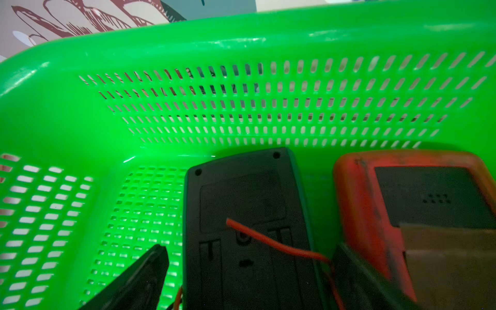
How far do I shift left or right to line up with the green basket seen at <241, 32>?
Left: 0.4 cm

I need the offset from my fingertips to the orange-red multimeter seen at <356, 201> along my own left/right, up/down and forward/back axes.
Right: 6.3 cm, up: 1.8 cm, forward: 1.8 cm

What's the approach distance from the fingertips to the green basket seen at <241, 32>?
Roughly 4.0 cm

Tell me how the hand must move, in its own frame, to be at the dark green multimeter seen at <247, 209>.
Left: 0.2 cm, up: 1.0 cm, forward: 2.0 cm

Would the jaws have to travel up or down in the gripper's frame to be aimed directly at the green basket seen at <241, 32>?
Up

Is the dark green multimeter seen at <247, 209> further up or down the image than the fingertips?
Up

